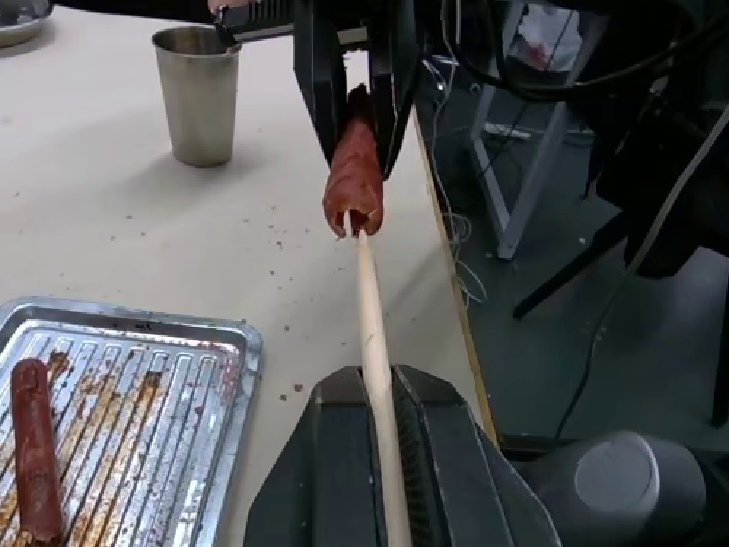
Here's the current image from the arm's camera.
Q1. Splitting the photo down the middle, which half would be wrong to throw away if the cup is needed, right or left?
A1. left

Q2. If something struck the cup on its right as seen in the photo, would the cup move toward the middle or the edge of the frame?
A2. the edge

